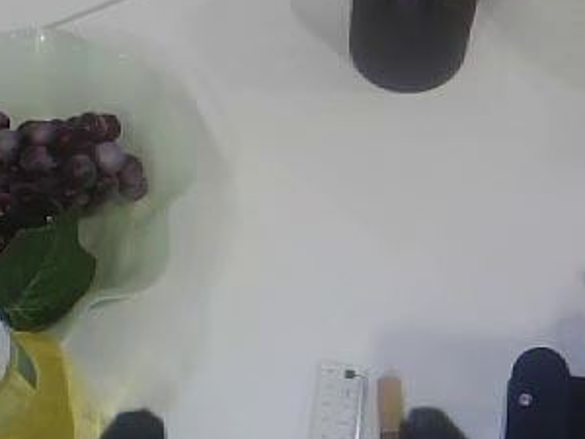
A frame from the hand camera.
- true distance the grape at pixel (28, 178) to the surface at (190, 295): 119 millimeters.
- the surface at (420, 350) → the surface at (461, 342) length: 24 millimeters.
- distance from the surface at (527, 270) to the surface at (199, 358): 202 millimeters.
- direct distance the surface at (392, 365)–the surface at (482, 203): 122 millimeters.
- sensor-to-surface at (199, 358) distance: 561 millimeters.
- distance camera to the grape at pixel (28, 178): 535 millimeters.
